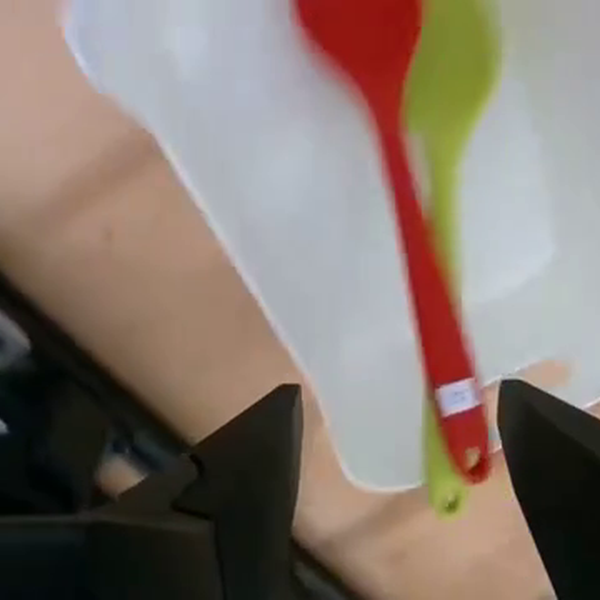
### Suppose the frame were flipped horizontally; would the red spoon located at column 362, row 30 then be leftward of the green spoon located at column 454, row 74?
no

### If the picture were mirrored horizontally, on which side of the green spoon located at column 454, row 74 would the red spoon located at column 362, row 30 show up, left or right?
right

